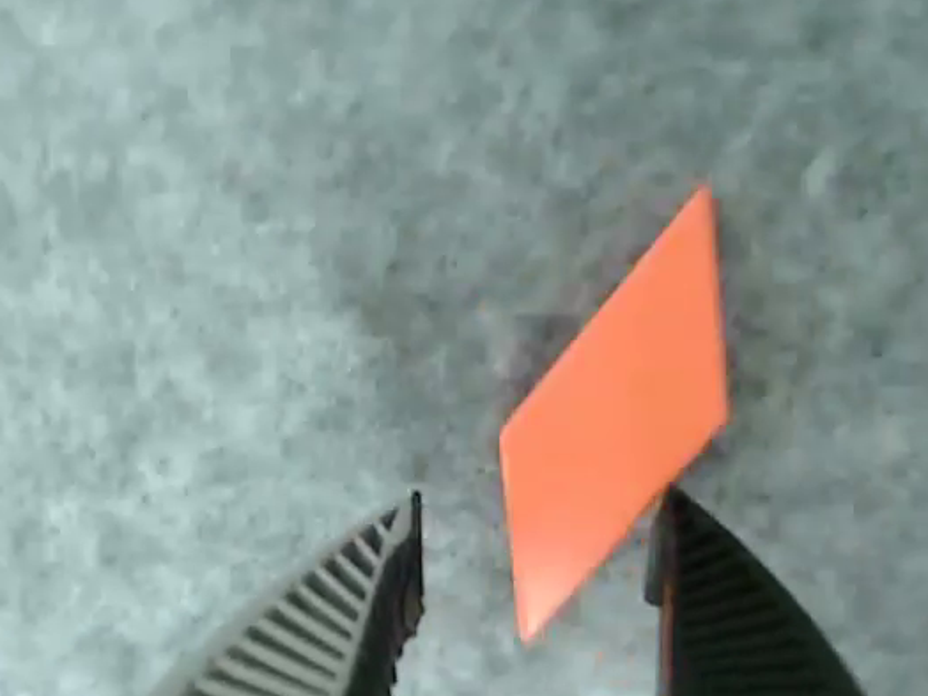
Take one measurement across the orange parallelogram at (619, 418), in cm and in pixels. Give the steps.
Physical size ≈ 2.6 cm
Opposite edges: (554, 365), (681, 470)
Size in pixels = √((681 - 554)² + (470 - 365)²) = 165 px
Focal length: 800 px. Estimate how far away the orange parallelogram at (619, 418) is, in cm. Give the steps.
Depth = focal length × physical size / size in pixels = 800 × 2.6 / 165 = 12.6 cm
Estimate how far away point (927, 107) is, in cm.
11.6
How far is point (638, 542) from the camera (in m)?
0.14
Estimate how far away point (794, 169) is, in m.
0.12
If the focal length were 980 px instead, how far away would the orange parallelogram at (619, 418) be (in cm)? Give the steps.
Depth = focal length × physical size / size in pixels = 980 × 2.6 / 165 = 15.4 cm
